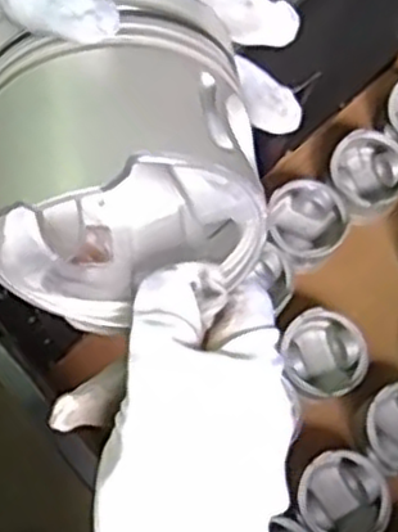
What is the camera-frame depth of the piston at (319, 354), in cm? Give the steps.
Edge pixels: (320, 307), (320, 400)
Actual span parallel to the image plane ≈ 11.6 cm
Span in the image = 400 − 307 = 93 px
Focal length ≈ 860 px
Distance from the camera = focal length × actual span ÷ span in the image = 860 × 11.6 ÷ 93 = 107.3 cm
